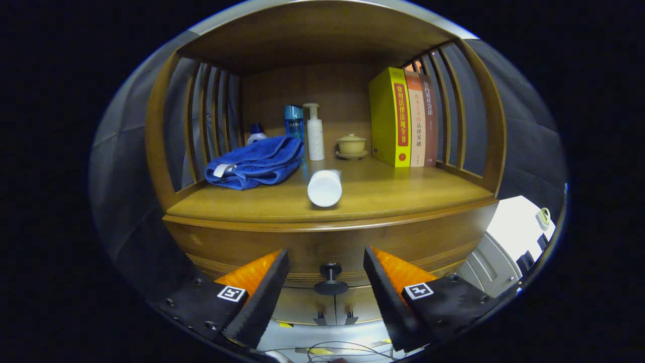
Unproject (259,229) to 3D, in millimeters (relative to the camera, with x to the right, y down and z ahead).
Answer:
(-75, 52, 165)

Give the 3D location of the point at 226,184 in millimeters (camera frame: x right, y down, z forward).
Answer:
(-187, -9, 266)

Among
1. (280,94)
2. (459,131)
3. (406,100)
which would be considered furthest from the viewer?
(280,94)

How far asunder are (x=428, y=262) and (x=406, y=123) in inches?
12.40

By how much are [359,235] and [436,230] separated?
0.352ft

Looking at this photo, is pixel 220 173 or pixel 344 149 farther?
pixel 344 149

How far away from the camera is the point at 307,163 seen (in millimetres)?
427

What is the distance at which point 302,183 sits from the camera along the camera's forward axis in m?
0.274

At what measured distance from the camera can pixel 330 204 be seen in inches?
7.03

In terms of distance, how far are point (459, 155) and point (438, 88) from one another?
212 mm

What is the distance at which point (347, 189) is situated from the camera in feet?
0.779

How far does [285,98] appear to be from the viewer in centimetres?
42.5

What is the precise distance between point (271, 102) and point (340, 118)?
0.226 metres

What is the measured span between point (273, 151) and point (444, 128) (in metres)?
0.374

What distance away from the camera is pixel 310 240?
168 millimetres

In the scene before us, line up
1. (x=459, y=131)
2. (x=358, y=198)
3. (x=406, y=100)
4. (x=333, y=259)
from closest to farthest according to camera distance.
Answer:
(x=333, y=259) → (x=358, y=198) → (x=459, y=131) → (x=406, y=100)

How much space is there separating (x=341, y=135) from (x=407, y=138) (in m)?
0.212

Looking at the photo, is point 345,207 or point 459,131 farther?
point 459,131

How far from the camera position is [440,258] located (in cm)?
18.8

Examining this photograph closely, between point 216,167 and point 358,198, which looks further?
point 216,167

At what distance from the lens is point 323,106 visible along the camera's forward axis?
17.31 inches

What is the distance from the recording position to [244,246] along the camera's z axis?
172 mm

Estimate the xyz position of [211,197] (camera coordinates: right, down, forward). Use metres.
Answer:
(-0.195, 0.018, 0.228)
